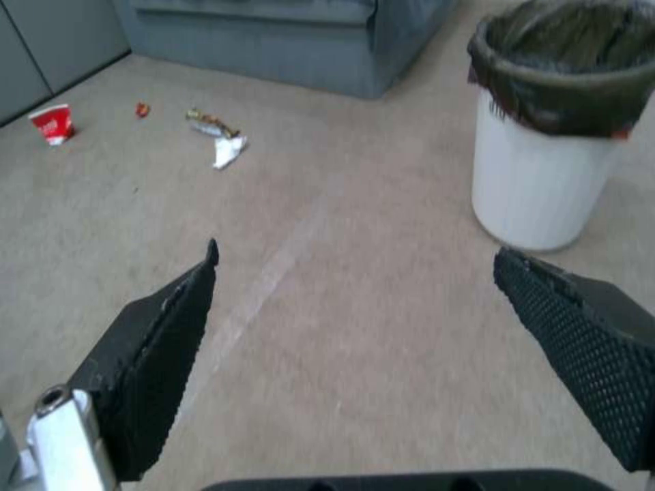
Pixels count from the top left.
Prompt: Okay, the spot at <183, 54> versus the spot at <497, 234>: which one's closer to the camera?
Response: The spot at <497, 234>.

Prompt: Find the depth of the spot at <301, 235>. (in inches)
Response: 28.2 in.

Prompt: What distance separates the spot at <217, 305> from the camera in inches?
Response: 24.6 in.

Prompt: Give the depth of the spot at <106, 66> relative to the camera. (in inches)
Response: 65.5 in.

